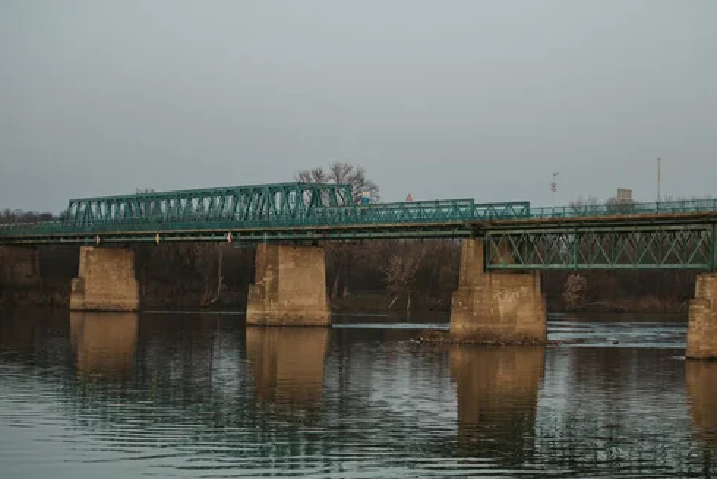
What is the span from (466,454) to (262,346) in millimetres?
41385

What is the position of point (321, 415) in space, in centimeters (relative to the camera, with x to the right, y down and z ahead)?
(-121, 571, 3828)

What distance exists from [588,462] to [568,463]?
590mm

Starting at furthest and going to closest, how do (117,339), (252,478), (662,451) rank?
(117,339) → (662,451) → (252,478)

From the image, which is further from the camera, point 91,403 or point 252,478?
point 91,403

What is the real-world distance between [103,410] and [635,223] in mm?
38322

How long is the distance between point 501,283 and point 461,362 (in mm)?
14342

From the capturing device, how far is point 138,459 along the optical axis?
28.9 metres

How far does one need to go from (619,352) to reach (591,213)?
27.4ft

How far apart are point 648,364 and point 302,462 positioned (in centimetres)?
3590

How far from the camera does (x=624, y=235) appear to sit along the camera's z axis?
2741 inches

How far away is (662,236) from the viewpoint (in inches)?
2646

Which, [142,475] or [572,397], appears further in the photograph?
[572,397]

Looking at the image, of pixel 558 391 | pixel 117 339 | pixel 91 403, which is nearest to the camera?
pixel 91 403

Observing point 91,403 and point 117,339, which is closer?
point 91,403

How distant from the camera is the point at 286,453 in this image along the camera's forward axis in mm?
30228

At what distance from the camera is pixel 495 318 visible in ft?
241

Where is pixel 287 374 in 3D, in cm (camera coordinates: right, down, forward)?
(-320, 607, 5305)

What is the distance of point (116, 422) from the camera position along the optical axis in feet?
116

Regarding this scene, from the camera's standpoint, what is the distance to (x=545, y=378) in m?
52.4

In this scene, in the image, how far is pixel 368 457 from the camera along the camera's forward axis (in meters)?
29.9

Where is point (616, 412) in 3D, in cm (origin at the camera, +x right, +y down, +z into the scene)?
(894, 597, 4057)

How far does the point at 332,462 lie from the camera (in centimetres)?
2910
